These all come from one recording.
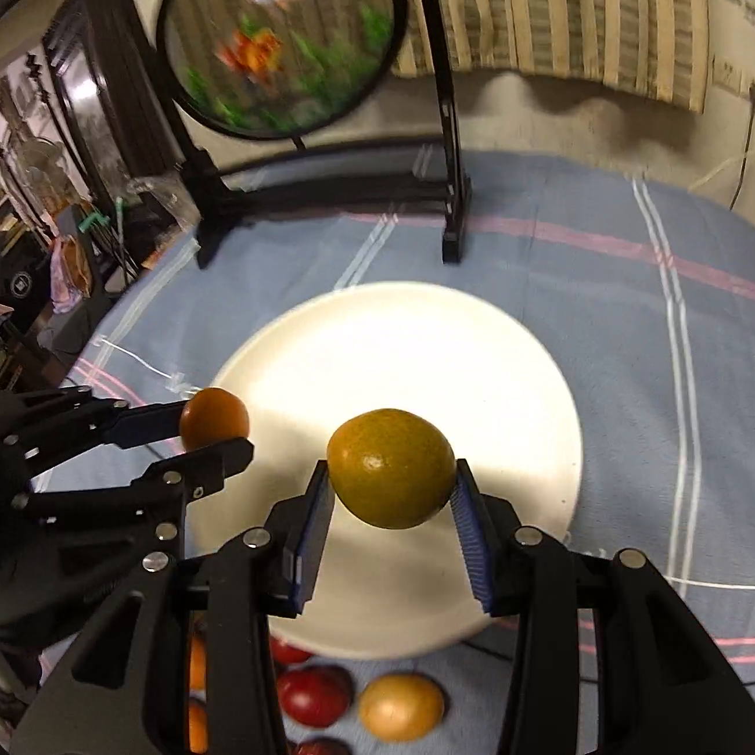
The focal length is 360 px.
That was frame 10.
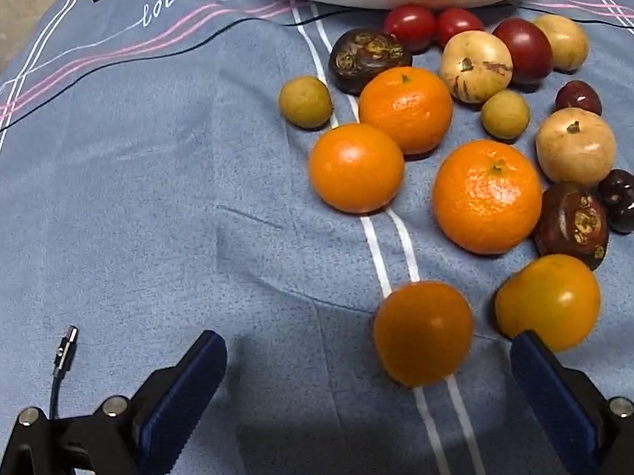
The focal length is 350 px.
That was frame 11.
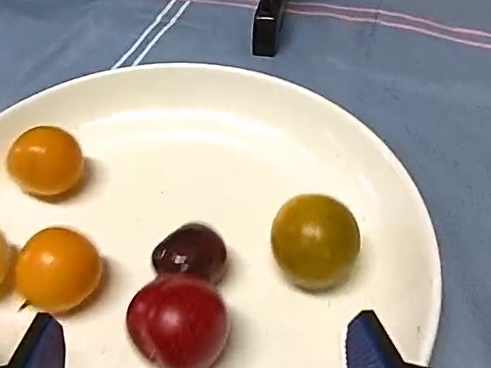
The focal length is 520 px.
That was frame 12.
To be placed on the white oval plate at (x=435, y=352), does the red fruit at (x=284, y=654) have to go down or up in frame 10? Up
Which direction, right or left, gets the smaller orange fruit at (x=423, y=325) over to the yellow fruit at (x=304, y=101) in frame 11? Left
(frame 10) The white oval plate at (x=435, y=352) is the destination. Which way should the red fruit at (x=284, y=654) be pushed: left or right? Right
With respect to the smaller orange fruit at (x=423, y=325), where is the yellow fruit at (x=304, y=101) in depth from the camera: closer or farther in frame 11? Farther
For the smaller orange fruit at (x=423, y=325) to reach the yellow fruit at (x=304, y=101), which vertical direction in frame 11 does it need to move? Up
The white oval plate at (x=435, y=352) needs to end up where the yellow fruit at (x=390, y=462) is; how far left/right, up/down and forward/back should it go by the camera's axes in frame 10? 31 millimetres left / 42 millimetres down / 157 millimetres back
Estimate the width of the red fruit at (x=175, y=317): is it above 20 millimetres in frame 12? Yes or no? Yes
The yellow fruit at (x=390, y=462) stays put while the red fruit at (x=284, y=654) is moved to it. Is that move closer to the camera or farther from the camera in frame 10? Closer
